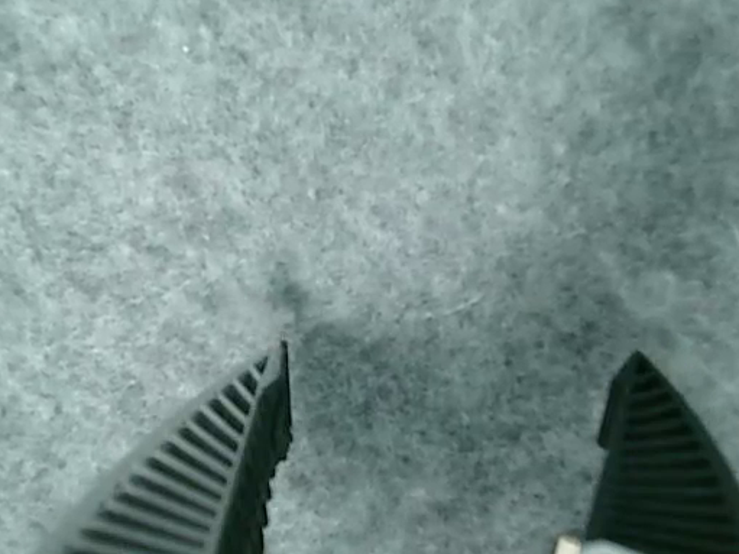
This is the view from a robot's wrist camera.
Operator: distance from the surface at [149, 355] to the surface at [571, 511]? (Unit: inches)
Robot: 3.6 in
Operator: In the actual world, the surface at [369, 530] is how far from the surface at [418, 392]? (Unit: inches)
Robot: 1.3 in
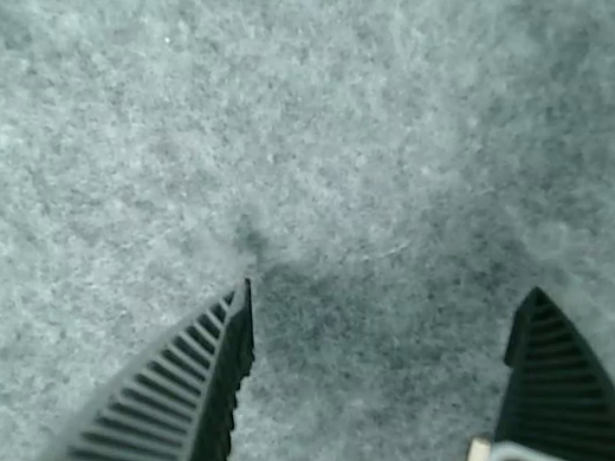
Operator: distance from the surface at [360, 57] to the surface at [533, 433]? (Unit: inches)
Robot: 3.1 in
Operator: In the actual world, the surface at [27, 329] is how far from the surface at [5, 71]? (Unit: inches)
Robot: 2.3 in
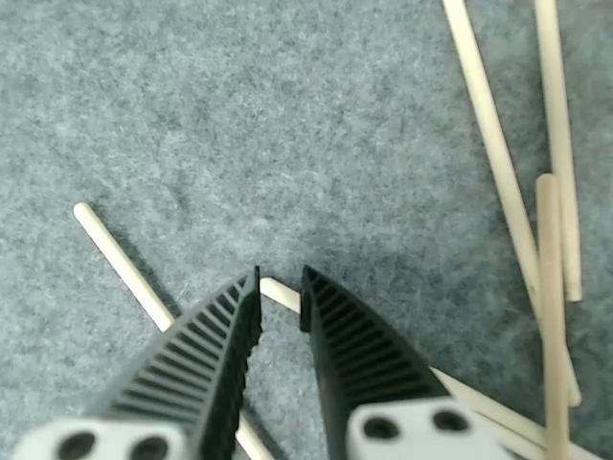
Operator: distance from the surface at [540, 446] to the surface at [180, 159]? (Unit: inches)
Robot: 5.8 in
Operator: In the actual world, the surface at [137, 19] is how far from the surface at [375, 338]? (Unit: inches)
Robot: 5.1 in
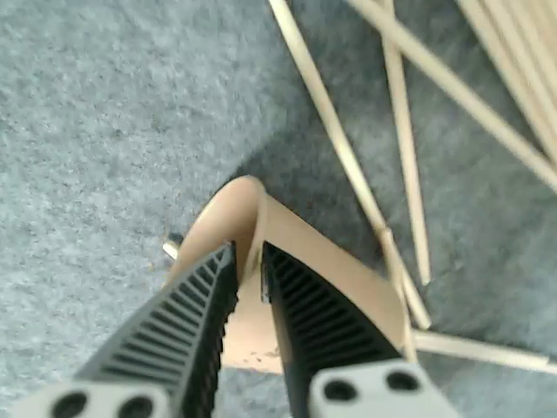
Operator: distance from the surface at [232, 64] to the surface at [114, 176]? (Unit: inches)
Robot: 2.8 in
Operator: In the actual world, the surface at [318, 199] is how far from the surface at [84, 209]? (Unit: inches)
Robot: 4.2 in
